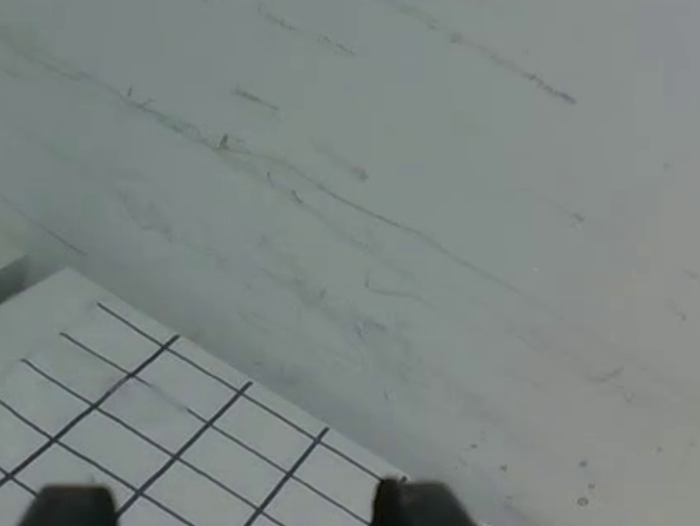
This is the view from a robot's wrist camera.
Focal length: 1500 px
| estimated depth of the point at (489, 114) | 66.8 cm |
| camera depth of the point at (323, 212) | 72.4 cm |
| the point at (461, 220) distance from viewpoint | 69.8 cm |
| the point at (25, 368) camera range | 72.2 cm |
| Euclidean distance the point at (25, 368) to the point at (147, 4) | 18.6 cm |
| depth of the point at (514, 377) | 72.8 cm |
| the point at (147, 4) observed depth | 70.7 cm |
